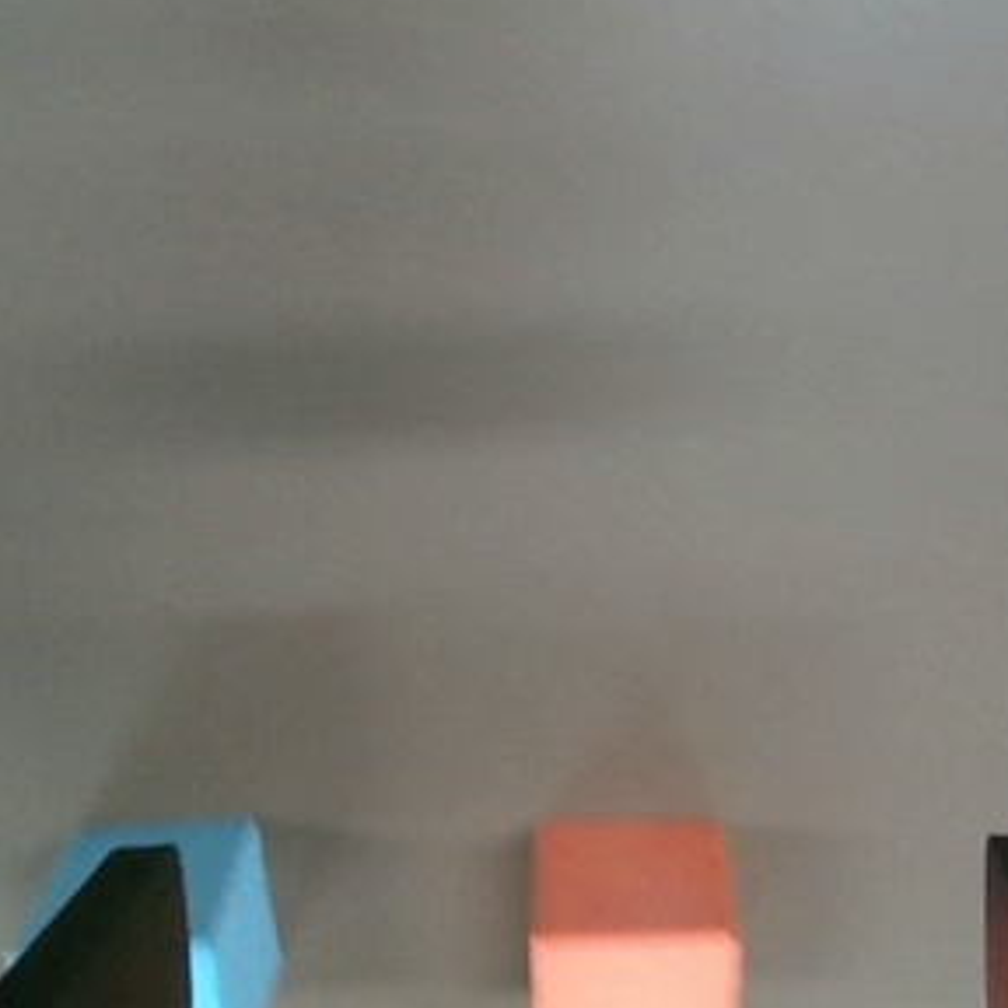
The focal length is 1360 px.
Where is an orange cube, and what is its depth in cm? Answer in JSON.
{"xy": [635, 960], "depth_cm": 40.6}
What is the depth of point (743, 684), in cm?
44.7
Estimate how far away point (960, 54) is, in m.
0.388
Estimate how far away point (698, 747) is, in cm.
45.3
